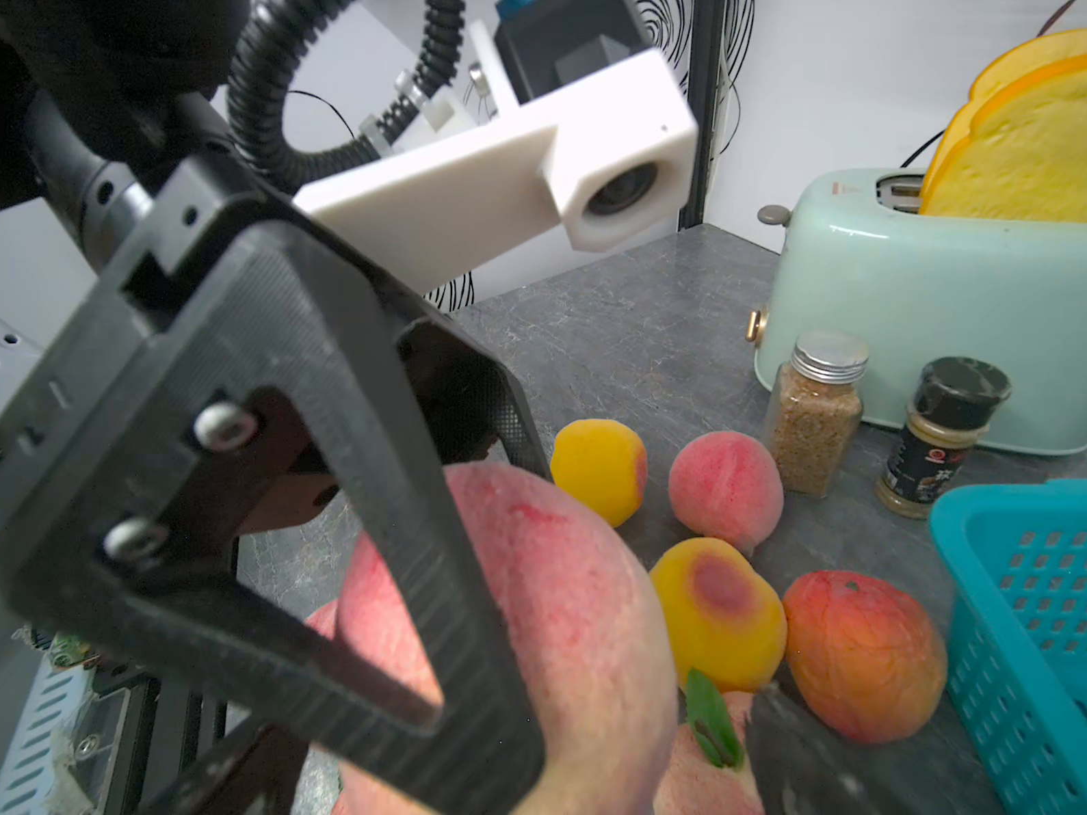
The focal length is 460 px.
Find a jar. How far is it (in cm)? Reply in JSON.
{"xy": [816, 409], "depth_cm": 30.6}
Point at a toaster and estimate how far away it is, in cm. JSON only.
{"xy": [1067, 303], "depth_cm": 28.0}
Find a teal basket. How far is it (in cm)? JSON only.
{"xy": [1071, 628], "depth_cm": 23.9}
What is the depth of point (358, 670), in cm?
6.9
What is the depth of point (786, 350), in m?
0.388
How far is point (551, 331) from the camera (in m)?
0.575
